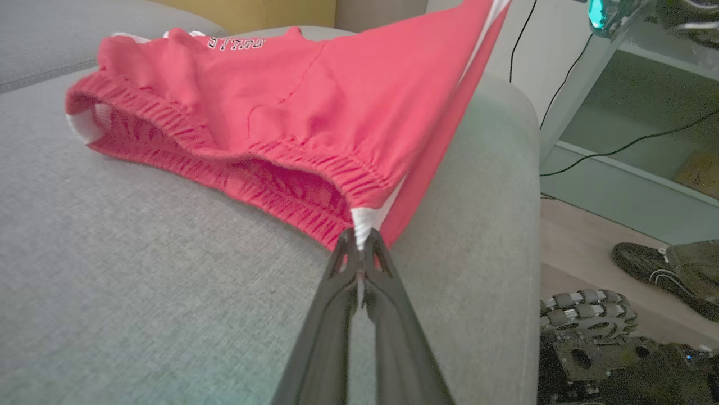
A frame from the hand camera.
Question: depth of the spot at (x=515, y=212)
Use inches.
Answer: It's roughly 7.9 inches from the lens.

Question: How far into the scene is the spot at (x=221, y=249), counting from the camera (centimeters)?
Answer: Around 13.0 centimeters.

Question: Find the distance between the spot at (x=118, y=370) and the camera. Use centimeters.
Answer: Roughly 9.2 centimeters from the viewpoint.

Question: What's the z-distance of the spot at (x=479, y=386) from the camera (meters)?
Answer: The depth is 0.116 meters.

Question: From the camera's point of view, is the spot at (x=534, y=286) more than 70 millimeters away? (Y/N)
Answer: Y.

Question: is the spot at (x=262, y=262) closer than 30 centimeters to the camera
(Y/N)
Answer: Y.

